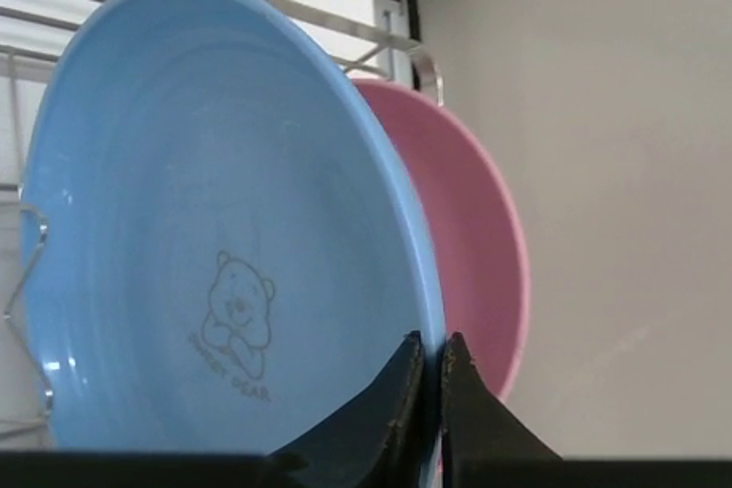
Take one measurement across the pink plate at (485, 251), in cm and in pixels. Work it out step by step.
Real span ≈ 12.7 cm
Edge pixels: (415, 92), (519, 365)
Apparent span = √((519 - 415)² + (365 - 92)²) = 292 px
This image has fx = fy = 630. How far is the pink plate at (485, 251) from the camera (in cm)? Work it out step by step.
Depth = focal length × real span / apparent span = 630 × 12.7 / 292 = 27.4 cm
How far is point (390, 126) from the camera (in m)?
0.29
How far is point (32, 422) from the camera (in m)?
0.29
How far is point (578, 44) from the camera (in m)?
0.48
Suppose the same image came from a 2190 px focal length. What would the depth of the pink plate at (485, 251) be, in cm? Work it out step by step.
Depth = focal length × real span / apparent span = 2190 × 12.7 / 292 = 95.2 cm
